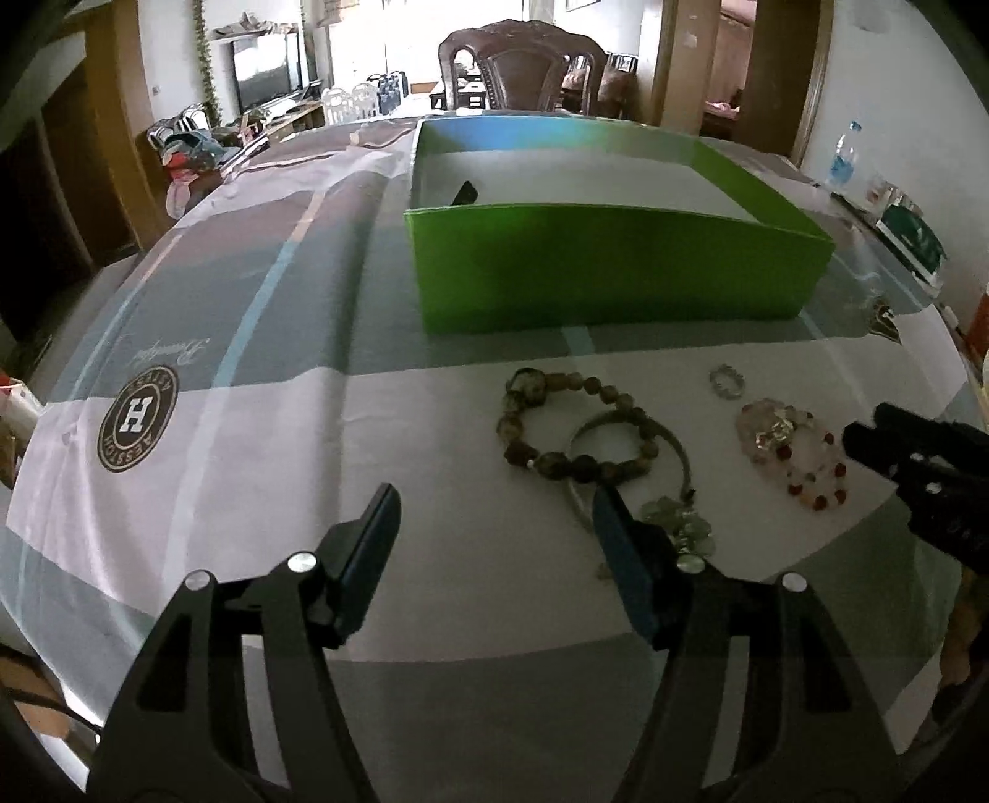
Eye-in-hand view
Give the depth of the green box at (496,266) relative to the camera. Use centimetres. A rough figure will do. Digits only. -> 17
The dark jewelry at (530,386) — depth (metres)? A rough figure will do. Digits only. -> 0.17
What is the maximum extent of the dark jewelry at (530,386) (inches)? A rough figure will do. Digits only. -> 3
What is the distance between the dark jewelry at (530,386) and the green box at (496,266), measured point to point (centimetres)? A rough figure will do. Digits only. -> 6
